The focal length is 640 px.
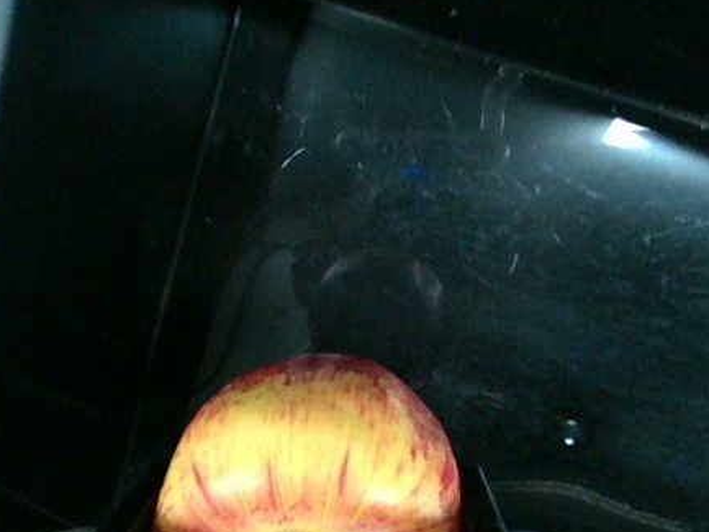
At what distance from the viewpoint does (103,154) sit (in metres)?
0.160

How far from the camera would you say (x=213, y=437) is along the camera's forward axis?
0.122 m

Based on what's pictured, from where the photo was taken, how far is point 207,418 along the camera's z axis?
0.425 feet

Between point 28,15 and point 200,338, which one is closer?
point 28,15

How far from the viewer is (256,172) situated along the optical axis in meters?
0.215

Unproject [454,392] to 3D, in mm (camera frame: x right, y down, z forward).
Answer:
(35, 44, 221)

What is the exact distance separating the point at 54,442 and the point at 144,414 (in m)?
0.056

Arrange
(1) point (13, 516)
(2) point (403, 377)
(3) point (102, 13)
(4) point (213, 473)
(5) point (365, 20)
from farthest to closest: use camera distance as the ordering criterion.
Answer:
(2) point (403, 377)
(5) point (365, 20)
(1) point (13, 516)
(3) point (102, 13)
(4) point (213, 473)

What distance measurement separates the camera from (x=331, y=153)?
0.211 meters

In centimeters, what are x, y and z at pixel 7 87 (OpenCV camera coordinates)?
(-6.6, -3.4, 12.0)

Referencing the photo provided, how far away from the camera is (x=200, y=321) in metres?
0.229

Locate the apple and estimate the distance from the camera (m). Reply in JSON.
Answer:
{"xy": [307, 509], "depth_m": 0.115}

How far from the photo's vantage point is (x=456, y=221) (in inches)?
8.25

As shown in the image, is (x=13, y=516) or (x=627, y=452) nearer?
(x=13, y=516)

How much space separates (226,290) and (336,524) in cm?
12.3

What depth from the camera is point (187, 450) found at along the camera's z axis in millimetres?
125

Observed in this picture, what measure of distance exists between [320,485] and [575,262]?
12.8 cm

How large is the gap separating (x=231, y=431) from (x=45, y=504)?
0.346 ft
